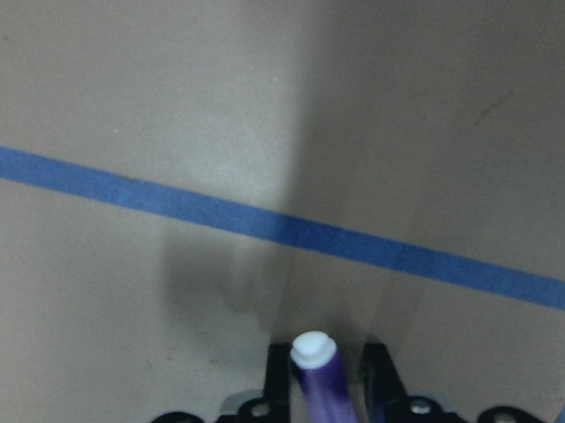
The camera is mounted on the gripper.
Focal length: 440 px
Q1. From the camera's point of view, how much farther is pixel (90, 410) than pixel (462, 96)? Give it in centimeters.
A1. 3.6

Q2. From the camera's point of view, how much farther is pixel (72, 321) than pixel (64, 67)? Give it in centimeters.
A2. 2.4

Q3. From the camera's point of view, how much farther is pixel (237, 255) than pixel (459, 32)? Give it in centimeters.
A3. 2.2

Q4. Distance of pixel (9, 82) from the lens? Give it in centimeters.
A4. 13.0

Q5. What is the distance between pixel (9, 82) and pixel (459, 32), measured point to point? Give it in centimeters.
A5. 13.0

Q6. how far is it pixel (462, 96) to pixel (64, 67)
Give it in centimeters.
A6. 11.6

